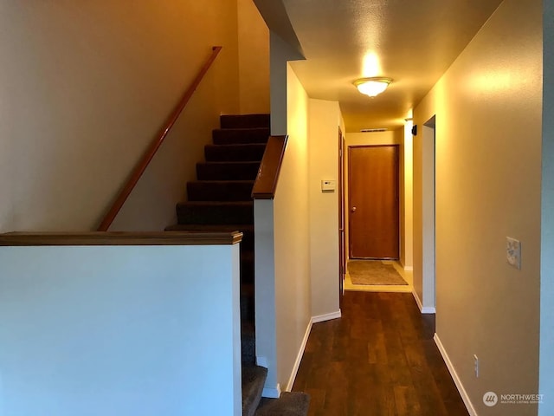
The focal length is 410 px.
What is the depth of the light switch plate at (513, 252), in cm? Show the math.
Edge pixels: (513, 238), (513, 266)
Real size: about 11.8 cm
Size in pixels = 266 - 238 = 28 px
Distance from the camera = focal length * real size / size in pixels = 410 * 11.8 / 28 = 172.8 cm
